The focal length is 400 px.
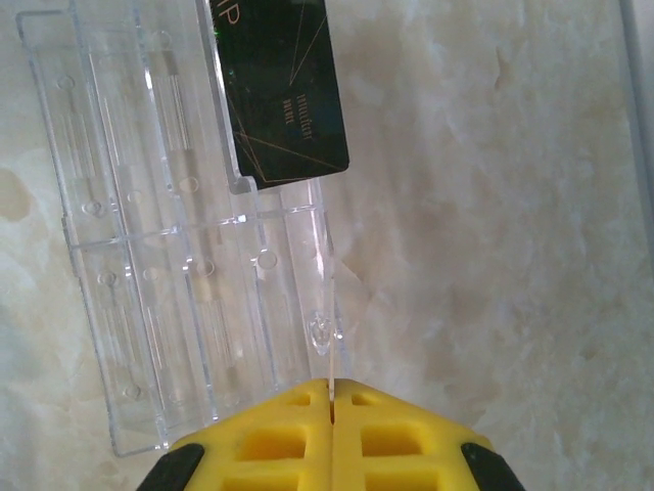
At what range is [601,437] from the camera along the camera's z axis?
1.059 feet

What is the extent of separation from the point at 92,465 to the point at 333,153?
0.205 metres

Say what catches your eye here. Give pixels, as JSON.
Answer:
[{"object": "clear tray", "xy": [133, 256]}]

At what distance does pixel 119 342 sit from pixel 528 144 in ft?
0.962

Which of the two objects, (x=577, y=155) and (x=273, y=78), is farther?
(x=577, y=155)

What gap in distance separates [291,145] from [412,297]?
0.156 m

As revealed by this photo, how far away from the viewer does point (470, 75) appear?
10.60 inches

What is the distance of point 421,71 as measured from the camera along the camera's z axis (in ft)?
0.845

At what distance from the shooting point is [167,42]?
210 mm

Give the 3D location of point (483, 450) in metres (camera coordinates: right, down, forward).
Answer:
(0.024, 0.031, 0.061)

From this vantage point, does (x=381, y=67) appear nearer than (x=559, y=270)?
Yes

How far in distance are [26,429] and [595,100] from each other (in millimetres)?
423

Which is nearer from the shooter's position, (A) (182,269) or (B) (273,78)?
(B) (273,78)

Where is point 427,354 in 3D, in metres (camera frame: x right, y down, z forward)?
(0.067, 0.070, 0.268)

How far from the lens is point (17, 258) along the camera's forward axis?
193 millimetres

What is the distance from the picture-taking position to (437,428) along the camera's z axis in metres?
0.068

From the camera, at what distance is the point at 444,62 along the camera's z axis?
26.2cm

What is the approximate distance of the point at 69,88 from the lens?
19.7 centimetres
